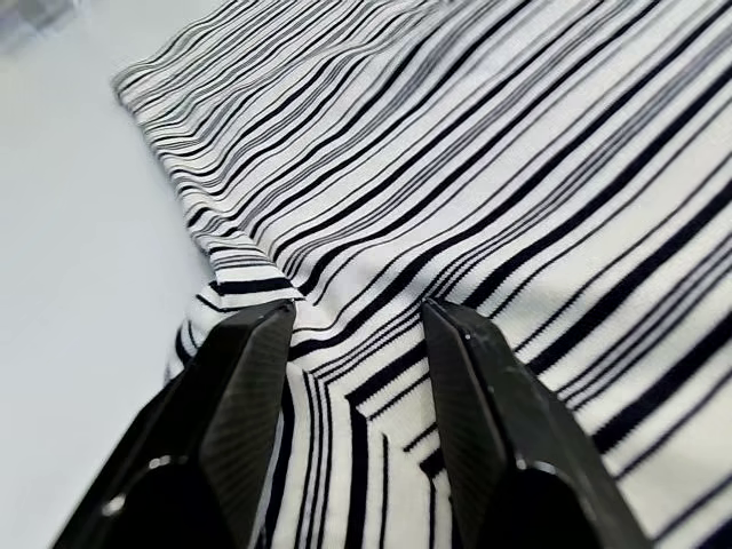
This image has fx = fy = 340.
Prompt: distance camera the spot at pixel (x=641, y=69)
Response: The range from the camera to the spot at pixel (x=641, y=69) is 10.5 cm.

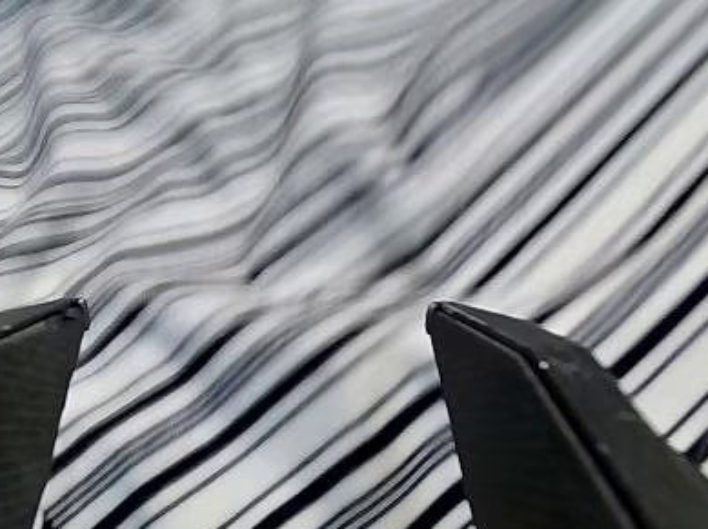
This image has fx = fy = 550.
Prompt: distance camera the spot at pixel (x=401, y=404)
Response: The range from the camera to the spot at pixel (x=401, y=404) is 14.5 cm.

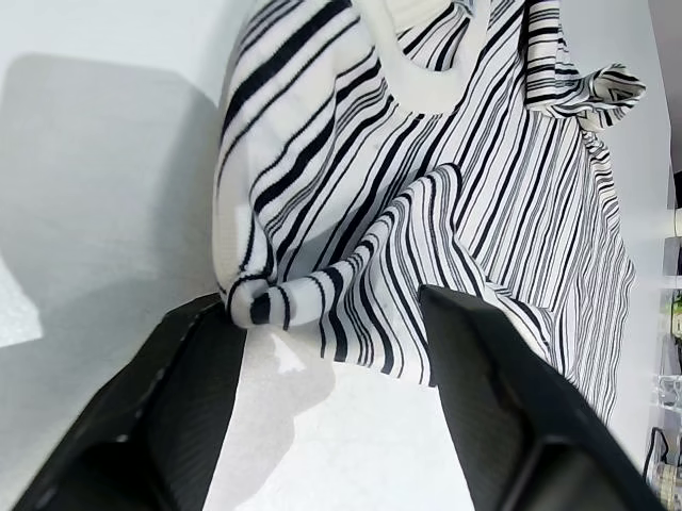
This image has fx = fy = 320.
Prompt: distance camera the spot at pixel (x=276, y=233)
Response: The range from the camera to the spot at pixel (x=276, y=233) is 9.7 cm.

